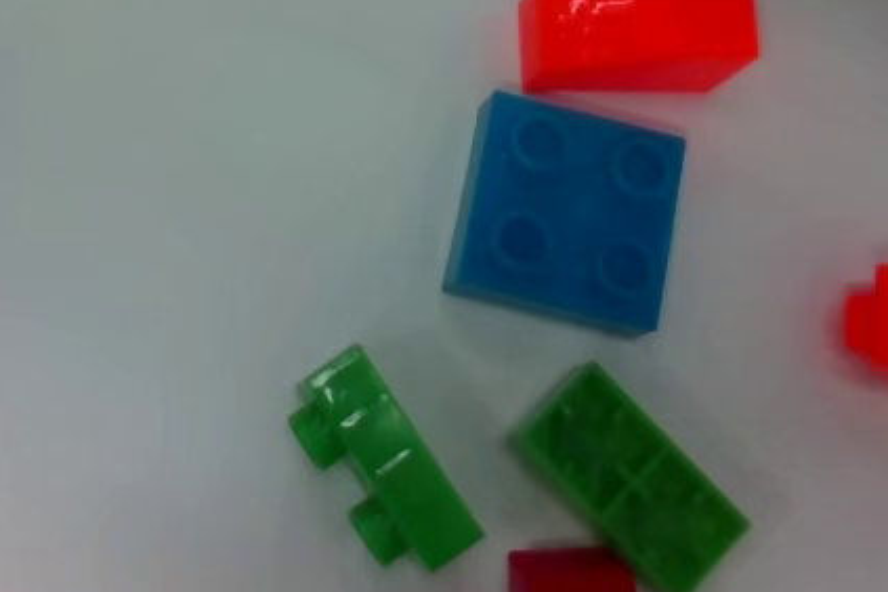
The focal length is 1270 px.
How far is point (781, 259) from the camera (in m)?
0.202
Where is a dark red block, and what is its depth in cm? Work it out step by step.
Location: (574, 582)
Edge pixels: (509, 580), (635, 580)
Span in pixels = 635 - 509 = 126 px
True span ~ 1.7 cm
Distance from the camera = focal length * true span / span in pixels = 1270 * 1.7 / 126 = 17.1 cm
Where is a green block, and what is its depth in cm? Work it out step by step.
Location: (628, 479)
Edge pixels: (589, 524), (672, 441)
Span in pixels = sqrt((672 - 589)**2 + (524 - 441)**2) = 117 px
True span ~ 1.7 cm
Distance from the camera = focal length * true span / span in pixels = 1270 * 1.7 / 117 = 18.5 cm
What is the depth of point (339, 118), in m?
0.202
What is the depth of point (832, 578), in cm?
19.0
